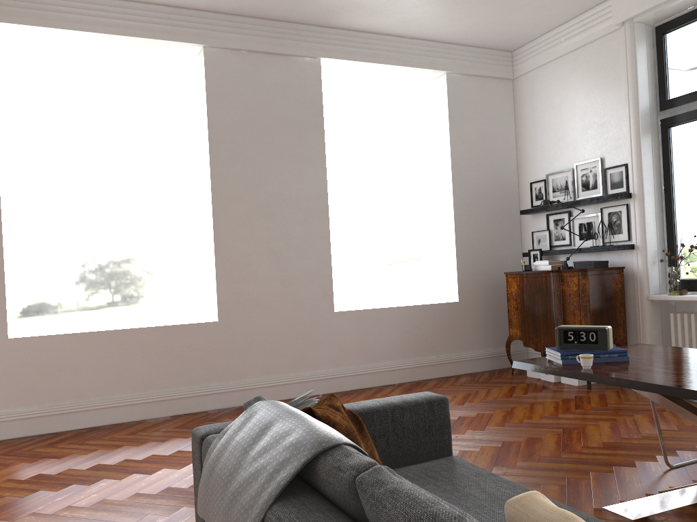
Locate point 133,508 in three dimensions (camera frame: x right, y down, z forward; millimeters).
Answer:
(-1237, 1349, 3464)

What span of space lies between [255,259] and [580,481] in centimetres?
384

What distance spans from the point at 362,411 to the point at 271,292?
3.64m

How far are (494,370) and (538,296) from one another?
135 centimetres

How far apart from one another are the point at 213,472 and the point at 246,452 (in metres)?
0.22

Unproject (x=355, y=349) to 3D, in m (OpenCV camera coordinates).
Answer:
(0.08, 0.84, 6.70)

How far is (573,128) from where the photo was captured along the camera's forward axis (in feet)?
22.4

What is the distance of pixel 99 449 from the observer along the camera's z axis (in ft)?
15.6

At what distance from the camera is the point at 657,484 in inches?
134

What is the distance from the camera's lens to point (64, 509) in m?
3.51

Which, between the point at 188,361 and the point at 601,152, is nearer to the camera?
the point at 188,361

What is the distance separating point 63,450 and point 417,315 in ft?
12.8

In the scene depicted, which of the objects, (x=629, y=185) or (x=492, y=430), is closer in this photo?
(x=492, y=430)

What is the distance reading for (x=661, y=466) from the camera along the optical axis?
3.69 metres

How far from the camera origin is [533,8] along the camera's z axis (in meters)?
6.41

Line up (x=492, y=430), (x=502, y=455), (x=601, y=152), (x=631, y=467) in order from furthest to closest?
(x=601, y=152), (x=492, y=430), (x=502, y=455), (x=631, y=467)

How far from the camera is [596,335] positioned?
3.13m

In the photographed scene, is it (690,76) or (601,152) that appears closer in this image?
(690,76)

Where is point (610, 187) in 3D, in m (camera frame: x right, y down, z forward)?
(2.77, -0.92, 6.37)

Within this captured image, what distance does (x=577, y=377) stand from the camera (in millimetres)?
2892

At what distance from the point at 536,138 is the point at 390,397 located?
17.6 ft

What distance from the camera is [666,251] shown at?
6150 mm

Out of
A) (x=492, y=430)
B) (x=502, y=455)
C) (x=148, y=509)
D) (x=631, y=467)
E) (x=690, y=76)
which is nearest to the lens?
(x=148, y=509)
